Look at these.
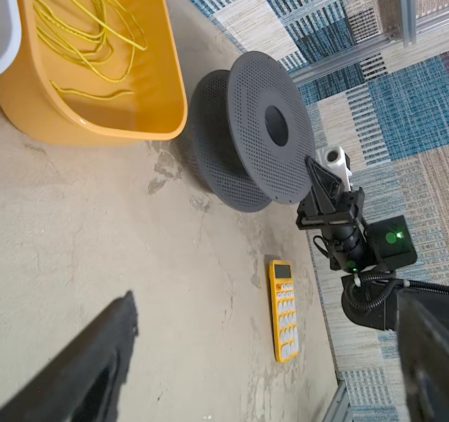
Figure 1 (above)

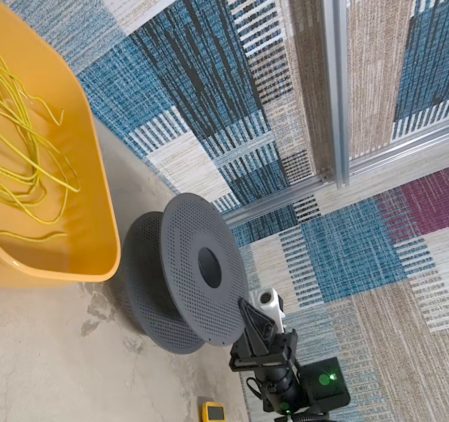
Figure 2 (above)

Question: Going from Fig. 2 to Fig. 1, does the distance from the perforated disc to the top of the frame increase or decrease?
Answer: Decrease

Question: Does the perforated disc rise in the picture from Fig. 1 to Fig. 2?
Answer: No

